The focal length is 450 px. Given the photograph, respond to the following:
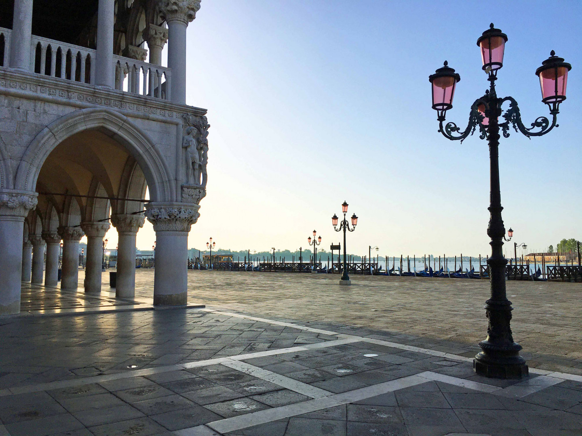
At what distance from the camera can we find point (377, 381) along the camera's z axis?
4844 mm

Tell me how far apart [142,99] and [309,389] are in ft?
28.7

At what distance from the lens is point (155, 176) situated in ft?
36.8

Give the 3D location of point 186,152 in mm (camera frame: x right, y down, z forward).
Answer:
(-2655, -1676, 11500)

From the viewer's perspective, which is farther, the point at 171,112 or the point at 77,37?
the point at 77,37

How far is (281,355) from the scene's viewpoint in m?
6.08

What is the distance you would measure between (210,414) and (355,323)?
18.8 feet

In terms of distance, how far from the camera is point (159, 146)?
11258 mm

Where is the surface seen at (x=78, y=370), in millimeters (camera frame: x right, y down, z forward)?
(-2415, 1735, 5125)

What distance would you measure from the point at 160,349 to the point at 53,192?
12735 millimetres

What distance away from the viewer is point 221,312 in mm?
10695

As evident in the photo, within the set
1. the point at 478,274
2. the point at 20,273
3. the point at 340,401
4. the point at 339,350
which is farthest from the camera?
the point at 478,274

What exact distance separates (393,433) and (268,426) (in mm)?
964

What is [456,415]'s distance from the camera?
3.81 m

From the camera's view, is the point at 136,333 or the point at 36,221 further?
the point at 36,221

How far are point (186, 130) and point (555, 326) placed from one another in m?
9.39

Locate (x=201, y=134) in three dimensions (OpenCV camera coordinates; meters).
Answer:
(-2.35, -2.18, 11.77)

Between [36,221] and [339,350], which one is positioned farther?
[36,221]

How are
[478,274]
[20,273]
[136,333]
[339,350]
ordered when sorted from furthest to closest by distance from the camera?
[478,274]
[20,273]
[136,333]
[339,350]

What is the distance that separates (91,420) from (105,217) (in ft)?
43.8

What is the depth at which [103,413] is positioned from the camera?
148 inches

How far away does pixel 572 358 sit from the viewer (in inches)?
237

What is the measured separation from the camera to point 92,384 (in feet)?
15.0
